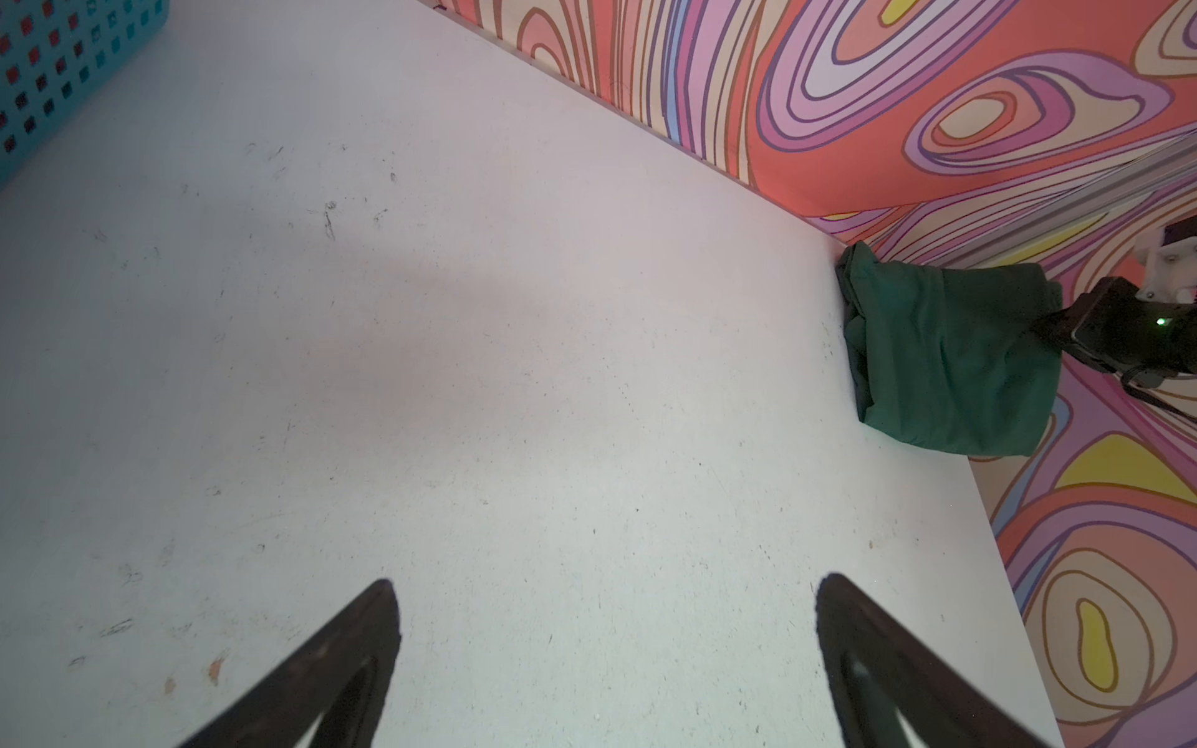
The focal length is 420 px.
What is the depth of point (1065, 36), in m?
0.413
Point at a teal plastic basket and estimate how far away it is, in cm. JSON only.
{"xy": [110, 35], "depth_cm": 18.4}
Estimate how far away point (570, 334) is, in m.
0.300
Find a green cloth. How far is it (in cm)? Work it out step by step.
Pixel: (954, 372)
Opposite edges: (932, 449), (954, 270)
Span in the image = √((954 - 932)² + (449 - 270)²) = 180 px
Actual span ≈ 22.8 cm
Distance = focal length · actual span / span in the image = 420 · 22.8 / 180 = 53.2 cm
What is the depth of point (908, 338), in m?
0.524
